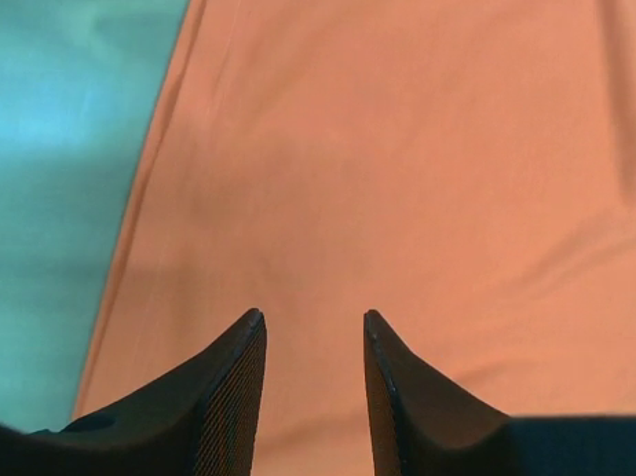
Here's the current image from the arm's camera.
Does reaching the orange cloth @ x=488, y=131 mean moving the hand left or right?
right

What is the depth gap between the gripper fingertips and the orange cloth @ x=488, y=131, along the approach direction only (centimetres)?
around 12.3 cm

